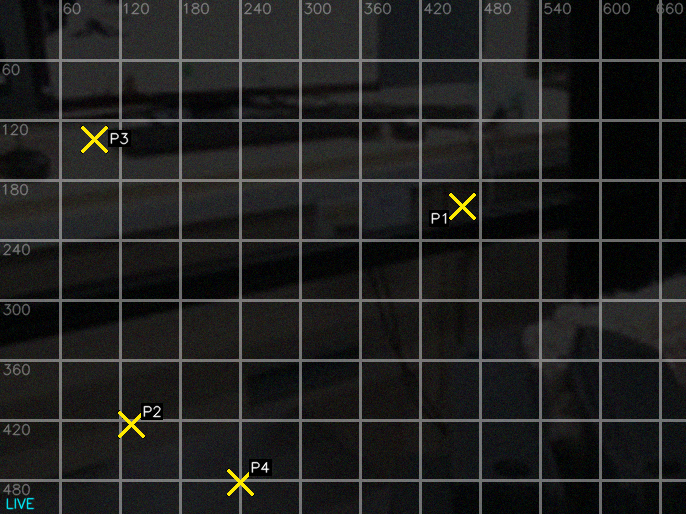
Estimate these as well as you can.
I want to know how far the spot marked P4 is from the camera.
approx. 1.89 m
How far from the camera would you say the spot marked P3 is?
approx. 1.55 m
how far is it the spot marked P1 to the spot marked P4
approx. 0.77 m
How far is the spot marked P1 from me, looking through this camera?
approx. 1.54 m
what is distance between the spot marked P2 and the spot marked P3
approx. 0.47 m
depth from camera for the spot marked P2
approx. 1.40 m
